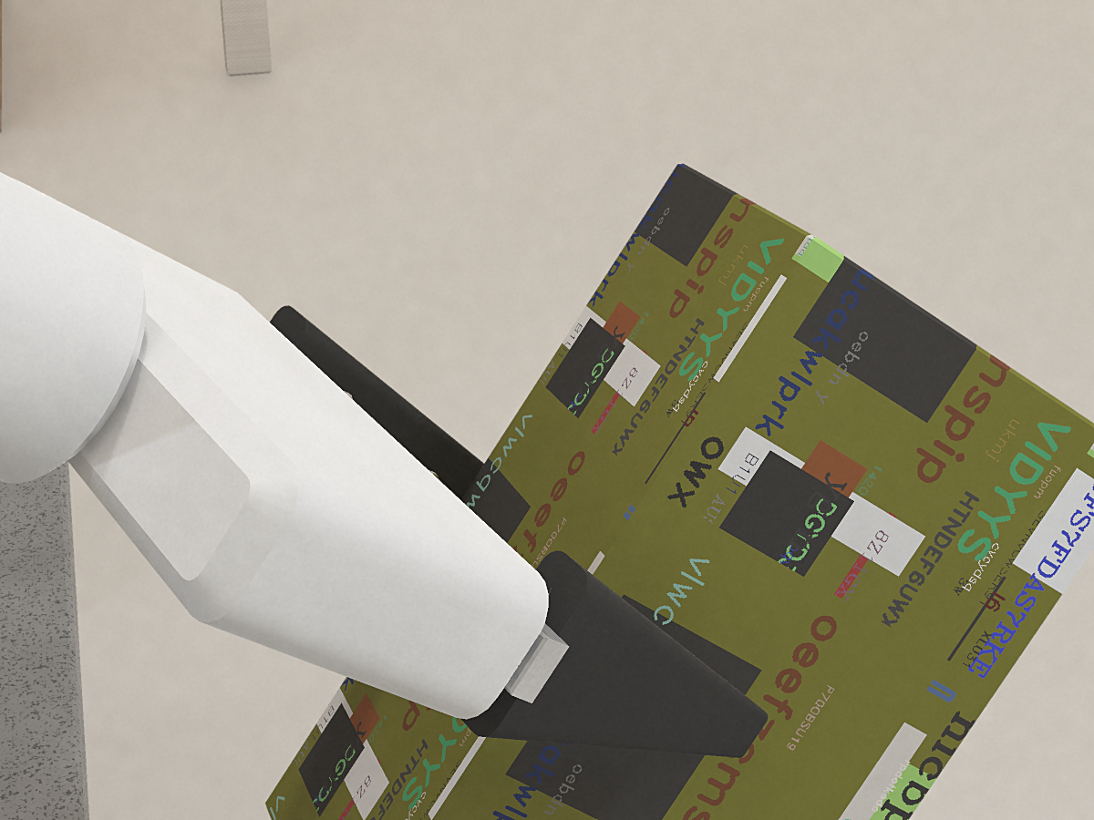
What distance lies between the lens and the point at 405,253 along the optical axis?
2.69 m

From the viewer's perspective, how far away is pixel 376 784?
1.454ft

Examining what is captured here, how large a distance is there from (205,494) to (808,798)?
0.18 meters

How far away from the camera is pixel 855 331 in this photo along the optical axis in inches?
16.23

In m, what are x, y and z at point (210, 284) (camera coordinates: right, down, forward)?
(-0.066, -0.025, 0.425)

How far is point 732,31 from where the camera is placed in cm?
355.2

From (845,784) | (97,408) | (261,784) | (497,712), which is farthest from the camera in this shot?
(261,784)

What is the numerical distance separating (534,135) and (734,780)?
2.70 meters

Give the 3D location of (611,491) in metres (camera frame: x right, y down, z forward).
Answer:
(0.012, 0.016, 0.421)

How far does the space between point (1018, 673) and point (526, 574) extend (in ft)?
5.08

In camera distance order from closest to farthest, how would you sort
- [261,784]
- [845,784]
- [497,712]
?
[497,712] → [845,784] → [261,784]

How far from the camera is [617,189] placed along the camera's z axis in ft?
9.48

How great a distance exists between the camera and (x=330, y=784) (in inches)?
18.12

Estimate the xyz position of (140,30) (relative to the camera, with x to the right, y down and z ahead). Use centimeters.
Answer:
(-67.6, -63.2, 360.3)

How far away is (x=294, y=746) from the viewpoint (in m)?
1.75

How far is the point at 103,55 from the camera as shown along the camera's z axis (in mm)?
3479

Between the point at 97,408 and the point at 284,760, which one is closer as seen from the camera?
the point at 97,408

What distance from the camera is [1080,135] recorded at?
10.053 feet

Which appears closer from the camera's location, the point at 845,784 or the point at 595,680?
the point at 595,680

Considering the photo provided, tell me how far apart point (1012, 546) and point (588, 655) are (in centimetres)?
11.6

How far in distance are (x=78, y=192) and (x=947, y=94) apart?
128.5cm

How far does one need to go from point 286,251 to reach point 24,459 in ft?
7.84

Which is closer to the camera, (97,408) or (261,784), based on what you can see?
(97,408)
